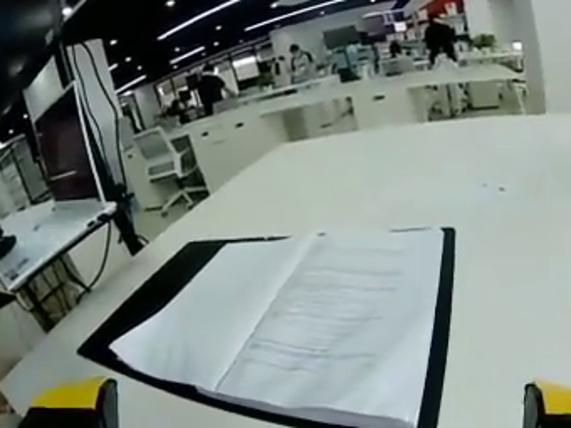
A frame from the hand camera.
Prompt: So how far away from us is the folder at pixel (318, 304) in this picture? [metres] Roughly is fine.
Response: The camera is 0.38 m from the folder at pixel (318, 304).

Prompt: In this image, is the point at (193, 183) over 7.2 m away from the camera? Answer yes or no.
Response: no

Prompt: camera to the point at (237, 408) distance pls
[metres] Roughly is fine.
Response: 0.29 m, roughly.

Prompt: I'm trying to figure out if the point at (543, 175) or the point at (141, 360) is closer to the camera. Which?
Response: The point at (141, 360) is nearer.

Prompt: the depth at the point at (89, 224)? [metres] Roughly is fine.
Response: Roughly 0.57 m.

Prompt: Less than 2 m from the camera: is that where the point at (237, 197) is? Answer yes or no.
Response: yes

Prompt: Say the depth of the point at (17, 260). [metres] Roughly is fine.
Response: Depth: 0.55 m.

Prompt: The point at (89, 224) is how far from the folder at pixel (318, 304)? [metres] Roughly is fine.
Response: Straight line: 0.44 m.

